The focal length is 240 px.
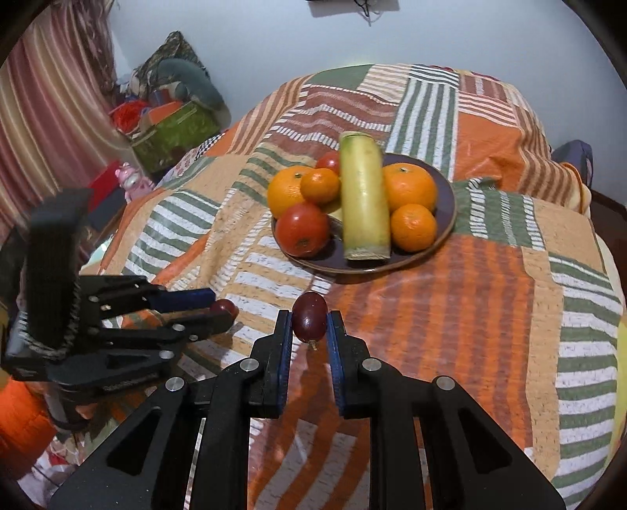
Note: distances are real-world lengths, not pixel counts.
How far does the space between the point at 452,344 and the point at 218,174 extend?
0.401 m

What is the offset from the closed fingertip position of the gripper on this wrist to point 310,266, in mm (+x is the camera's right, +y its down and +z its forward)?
(3, -31, 71)

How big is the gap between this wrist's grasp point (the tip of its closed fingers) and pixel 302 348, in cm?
4.5

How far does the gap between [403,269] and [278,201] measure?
131 mm

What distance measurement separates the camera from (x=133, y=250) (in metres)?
0.306

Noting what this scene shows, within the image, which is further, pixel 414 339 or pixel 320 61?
pixel 320 61

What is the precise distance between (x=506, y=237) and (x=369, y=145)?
15.6 centimetres

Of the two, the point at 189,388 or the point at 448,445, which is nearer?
the point at 448,445

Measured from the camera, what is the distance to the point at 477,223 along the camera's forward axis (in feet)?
0.629

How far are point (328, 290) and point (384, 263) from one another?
53mm

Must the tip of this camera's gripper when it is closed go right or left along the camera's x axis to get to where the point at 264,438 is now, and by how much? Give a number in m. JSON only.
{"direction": "left", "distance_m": 0.028}

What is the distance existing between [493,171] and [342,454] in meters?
0.332

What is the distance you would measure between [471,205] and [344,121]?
0.248m

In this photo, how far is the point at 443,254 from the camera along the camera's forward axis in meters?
0.175

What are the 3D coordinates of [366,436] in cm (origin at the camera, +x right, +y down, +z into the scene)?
(3.5, 10.2, 11.0)

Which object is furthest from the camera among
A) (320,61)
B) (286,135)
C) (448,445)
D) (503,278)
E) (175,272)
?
(320,61)

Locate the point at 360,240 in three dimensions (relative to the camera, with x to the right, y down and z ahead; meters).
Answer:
(0.040, -0.014, 0.175)

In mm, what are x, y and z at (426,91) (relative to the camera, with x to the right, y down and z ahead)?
(233, -326, 340)

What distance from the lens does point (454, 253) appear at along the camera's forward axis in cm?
17.3

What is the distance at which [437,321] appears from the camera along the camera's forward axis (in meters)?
0.149

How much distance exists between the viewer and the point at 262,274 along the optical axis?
0.225 m

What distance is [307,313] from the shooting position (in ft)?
0.385

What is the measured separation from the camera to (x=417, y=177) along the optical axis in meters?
0.187

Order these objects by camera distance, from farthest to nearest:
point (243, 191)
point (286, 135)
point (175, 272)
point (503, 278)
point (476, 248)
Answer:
point (286, 135), point (243, 191), point (175, 272), point (476, 248), point (503, 278)

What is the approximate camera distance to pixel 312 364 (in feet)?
0.509

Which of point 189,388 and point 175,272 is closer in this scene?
point 189,388

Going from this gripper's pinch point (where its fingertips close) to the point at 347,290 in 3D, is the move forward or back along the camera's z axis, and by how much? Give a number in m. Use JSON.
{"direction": "forward", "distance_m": 0.065}
